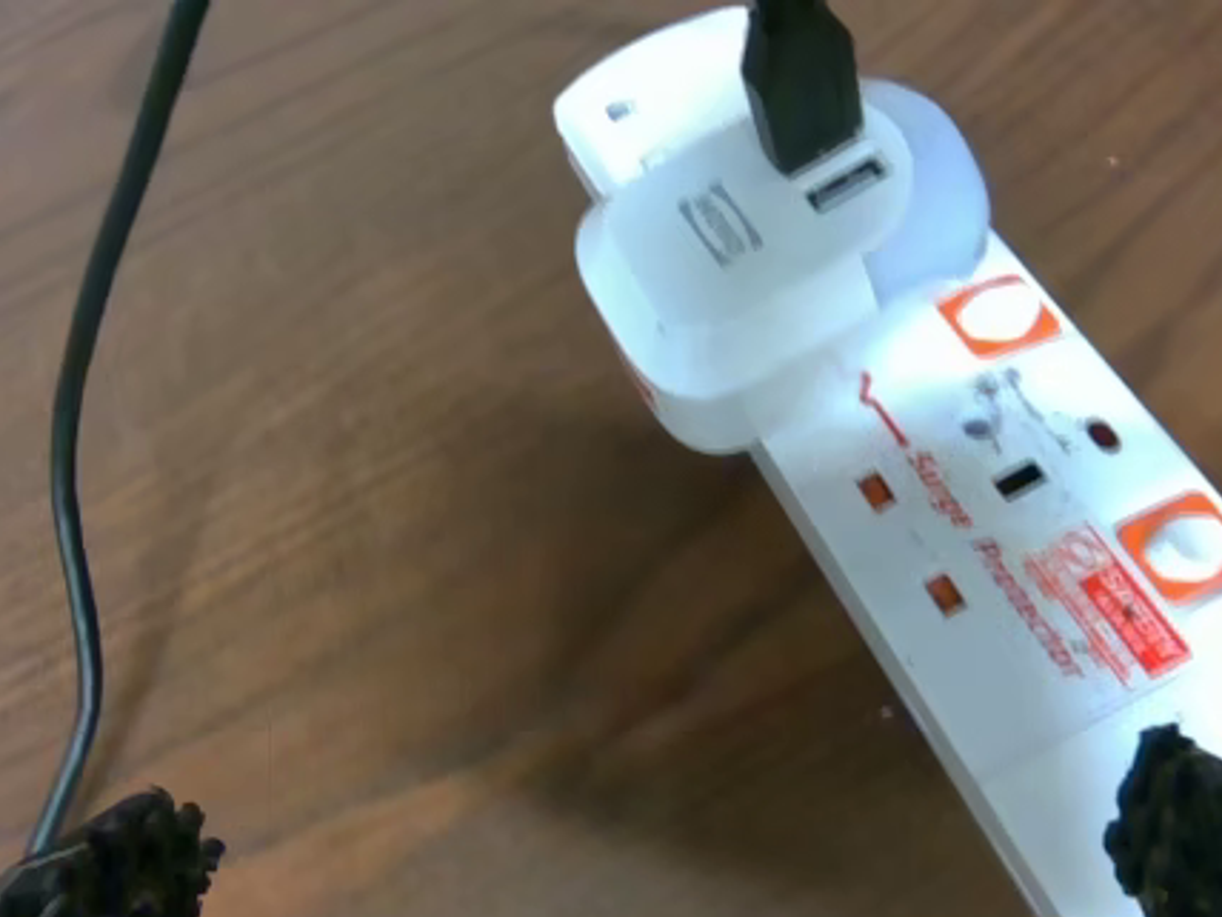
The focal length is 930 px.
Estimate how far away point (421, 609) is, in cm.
20.8
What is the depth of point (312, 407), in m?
0.234
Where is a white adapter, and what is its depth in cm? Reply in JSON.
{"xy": [849, 344], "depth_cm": 15.9}
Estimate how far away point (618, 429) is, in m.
0.214
